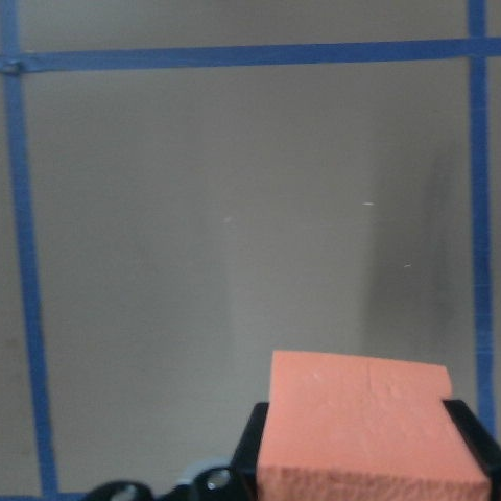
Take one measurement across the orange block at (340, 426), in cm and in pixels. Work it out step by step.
True size ≈ 5.4 cm
Endpoints: (265, 426), (454, 426)
Apparent size = 454 - 265 = 189 px
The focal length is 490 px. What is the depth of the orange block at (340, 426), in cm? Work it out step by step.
Distance = focal length * true size / apparent size = 490 * 5.4 / 189 = 14.0 cm
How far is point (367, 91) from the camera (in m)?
0.251
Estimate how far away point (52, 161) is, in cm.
25.4
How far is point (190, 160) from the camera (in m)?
0.254
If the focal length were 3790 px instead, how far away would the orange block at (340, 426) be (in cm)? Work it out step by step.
Distance = focal length * true size / apparent size = 3790 * 5.4 / 189 = 108.3 cm
